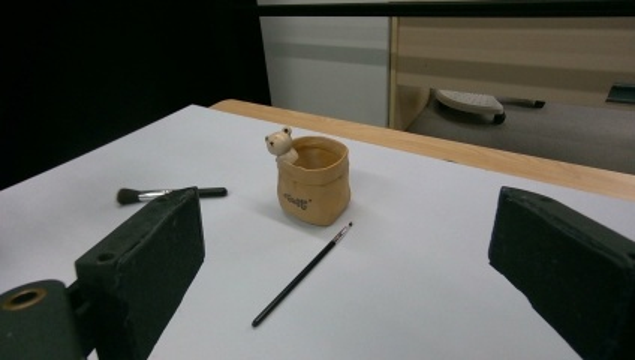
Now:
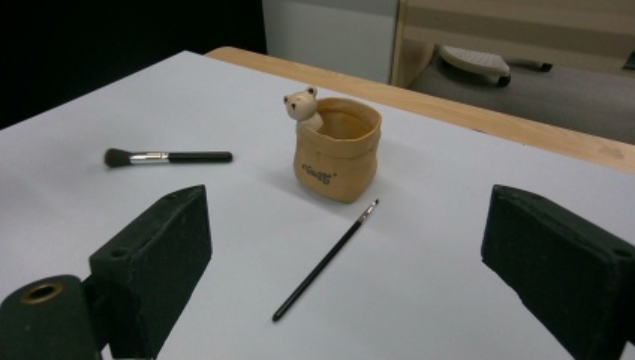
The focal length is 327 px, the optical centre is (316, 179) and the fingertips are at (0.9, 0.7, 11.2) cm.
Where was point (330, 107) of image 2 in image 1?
[307, 144]
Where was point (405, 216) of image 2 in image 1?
[375, 236]
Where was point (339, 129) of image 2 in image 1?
[316, 163]
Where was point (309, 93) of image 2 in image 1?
[284, 133]
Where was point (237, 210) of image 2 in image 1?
[228, 236]
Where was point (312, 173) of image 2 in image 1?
[291, 200]
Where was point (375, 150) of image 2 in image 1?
[345, 178]
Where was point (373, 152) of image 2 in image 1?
[343, 179]
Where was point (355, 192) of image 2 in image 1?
[331, 216]
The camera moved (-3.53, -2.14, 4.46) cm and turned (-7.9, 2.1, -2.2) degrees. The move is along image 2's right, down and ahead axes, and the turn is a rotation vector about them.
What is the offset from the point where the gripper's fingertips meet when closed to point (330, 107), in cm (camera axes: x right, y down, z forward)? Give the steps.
Match in image 1: (307, 144)
Lens distortion: small
Without the rotation = (307, 144) rotated by (7.9, -2.1, 2.2) degrees = (297, 97)
Disparity in x = 297 - 330 = -33 px
Pixels from centre = 297 - 316 = -19 px
Depth = (focal length · move right - pixels from centre · move ahead) / disparity = (327 · (-3.53) - (-19) · 4.46) / (-33) = (-1154.31 - (-84.74)) / (-33) = -1069.57 / (-33) = 32.4 cm
Right of the camera = (x - centre x) · depth / focal length = (330 - 316) · 32.4 / 327 = 1.4 cm
Down from the camera = (y - centre y) · depth / focal length = (107 - 179) · 32.4 / 327 = -7.1 cm
Offset = (right, down, depth) - fingertips = (1.4, -7.1, 32.4) - (0.9, 0.7, 11.2) = (0.5, -7.8, 21.2) cm
Between the fingers? no
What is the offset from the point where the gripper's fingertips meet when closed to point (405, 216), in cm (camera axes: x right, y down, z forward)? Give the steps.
Match in image 1: (375, 236)
Lens distortion: small
Without the rotation = (375, 236) rotated by (7.9, -2.1, 2.2) degrees = (361, 192)
Disparity in x = 361 - 405 = -44 px
Pixels from centre = 361 - 316 = 45 px
Depth = (focal length · move right - pixels from centre · move ahead) / disparity = (327 · (-3.53) - 45 · 4.46) / (-44) = (-1154.31 - 200.7) / (-44) = -1355.01 / (-44) = 30.8 cm
Right of the camera = (x - centre x) · depth / focal length = (405 - 316) · 30.8 / 327 = 8.4 cm
Down from the camera = (y - centre y) · depth / focal length = (216 - 179) · 30.8 / 327 = 3.5 cm
Offset = (right, down, depth) - fingertips = (8.4, 3.5, 30.8) - (0.9, 0.7, 11.2) = (7.5, 2.8, 19.6) cm
Between the fingers? no
